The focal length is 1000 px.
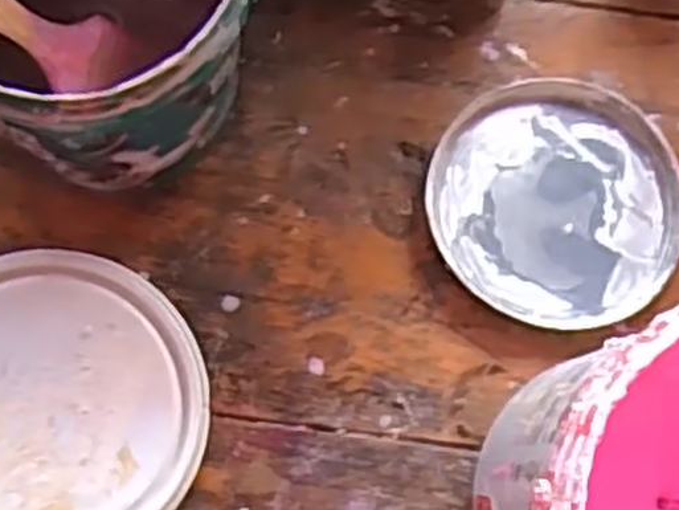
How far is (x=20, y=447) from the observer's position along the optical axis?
539 millimetres

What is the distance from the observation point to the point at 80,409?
548 mm

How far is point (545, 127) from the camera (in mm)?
619

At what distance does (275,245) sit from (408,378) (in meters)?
0.110

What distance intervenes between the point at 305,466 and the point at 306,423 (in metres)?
0.025

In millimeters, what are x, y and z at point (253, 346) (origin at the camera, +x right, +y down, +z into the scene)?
(-51, 54, 575)

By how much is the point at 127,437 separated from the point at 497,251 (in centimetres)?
24.1

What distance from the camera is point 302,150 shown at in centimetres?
60.8

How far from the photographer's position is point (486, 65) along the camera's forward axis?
63.3cm

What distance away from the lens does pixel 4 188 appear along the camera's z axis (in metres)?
0.587

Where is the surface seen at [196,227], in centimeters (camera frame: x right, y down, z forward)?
(-8.5, -1.5, 59.0)

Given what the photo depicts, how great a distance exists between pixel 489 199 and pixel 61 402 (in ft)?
0.904

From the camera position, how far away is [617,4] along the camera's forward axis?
25.62 inches

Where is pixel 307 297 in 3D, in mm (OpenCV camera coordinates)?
(-19, 26, 586)

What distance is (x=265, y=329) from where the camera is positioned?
57.7 cm

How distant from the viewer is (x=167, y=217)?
58.9 centimetres

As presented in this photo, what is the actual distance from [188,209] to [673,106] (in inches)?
11.93
